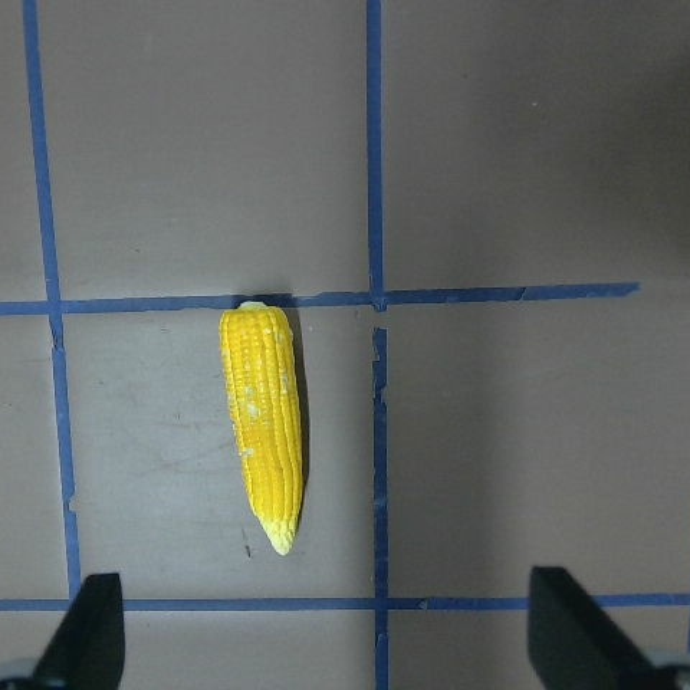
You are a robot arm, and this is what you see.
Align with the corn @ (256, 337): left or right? Left.
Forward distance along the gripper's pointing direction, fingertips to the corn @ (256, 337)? About 29.3 cm.
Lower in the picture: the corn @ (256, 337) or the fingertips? The fingertips.
